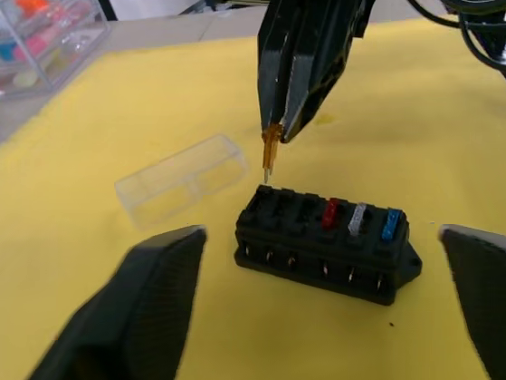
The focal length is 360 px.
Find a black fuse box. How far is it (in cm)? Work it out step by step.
Position in the image: (294, 236)
Endpoints: (239, 217), (421, 265)
Apparent size = √((421 − 239)² + (265 − 217)²) = 188 px
Physical size ≈ 9.8 cm
Distance from the camera = focal length × physical size / apparent size = 360 × 9.8 / 188 = 18.8 cm
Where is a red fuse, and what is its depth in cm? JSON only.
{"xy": [329, 219], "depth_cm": 17.8}
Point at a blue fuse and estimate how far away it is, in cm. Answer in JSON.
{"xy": [389, 229], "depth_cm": 17.0}
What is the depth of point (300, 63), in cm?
12.3
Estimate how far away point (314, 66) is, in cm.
12.2
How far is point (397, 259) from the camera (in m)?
0.17
